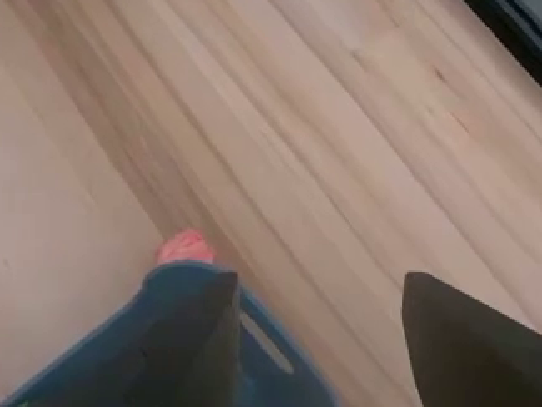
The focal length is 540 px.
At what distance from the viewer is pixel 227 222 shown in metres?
0.29

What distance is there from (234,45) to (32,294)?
0.601 ft

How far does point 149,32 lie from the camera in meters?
0.32

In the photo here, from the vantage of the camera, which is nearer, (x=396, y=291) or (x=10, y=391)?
(x=10, y=391)

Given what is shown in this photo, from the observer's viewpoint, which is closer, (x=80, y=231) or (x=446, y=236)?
(x=80, y=231)

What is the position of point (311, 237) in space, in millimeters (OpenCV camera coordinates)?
(22, 19, 297)

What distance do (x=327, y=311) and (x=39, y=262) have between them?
146 millimetres

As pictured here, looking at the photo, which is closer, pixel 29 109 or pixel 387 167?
pixel 29 109

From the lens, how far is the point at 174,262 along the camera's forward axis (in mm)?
221

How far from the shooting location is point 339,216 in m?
0.30

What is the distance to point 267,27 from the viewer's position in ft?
1.13

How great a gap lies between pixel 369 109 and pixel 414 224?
78 mm

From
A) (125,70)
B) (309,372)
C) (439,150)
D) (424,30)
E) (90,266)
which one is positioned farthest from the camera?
(424,30)

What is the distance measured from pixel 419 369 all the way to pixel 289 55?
0.27 meters

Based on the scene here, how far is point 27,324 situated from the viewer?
0.823 ft

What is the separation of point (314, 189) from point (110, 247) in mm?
115

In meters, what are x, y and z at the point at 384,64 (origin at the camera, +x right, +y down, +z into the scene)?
(0.075, -0.091, 0.352)

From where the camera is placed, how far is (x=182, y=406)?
2.52 inches

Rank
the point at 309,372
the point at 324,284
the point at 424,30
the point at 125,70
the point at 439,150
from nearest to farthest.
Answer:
1. the point at 309,372
2. the point at 324,284
3. the point at 125,70
4. the point at 439,150
5. the point at 424,30

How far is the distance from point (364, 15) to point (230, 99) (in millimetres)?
119

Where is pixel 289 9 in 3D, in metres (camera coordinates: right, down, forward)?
(0.012, -0.127, 0.353)

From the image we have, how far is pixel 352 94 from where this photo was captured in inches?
13.33

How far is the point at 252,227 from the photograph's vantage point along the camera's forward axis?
0.29 metres
